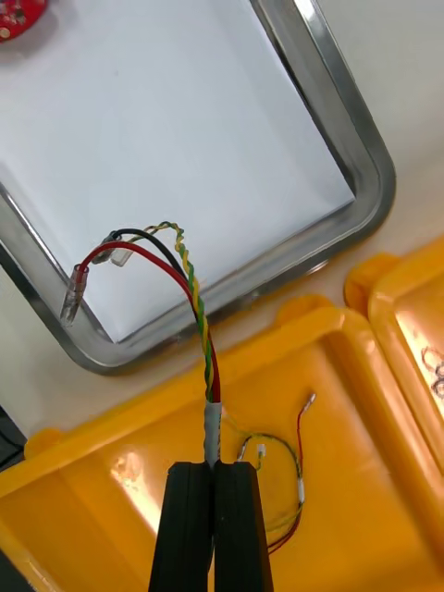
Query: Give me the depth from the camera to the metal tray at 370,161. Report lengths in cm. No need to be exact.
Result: 23
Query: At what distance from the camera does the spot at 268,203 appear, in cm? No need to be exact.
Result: 26
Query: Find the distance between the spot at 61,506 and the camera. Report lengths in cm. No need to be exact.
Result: 31
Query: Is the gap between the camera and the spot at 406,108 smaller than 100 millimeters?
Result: No
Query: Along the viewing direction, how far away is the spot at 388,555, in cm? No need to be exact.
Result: 34
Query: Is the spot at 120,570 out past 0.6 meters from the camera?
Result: No
